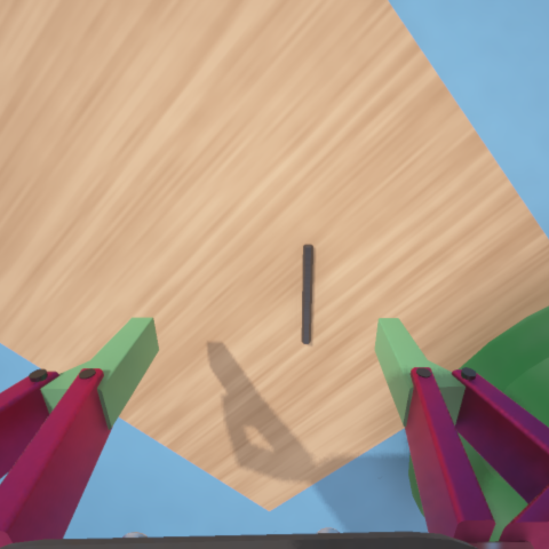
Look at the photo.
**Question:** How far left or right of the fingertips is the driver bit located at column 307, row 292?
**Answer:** right: 0.019 meters

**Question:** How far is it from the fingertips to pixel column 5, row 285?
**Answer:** 0.146 meters

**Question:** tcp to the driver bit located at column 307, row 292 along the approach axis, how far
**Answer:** 0.030 meters

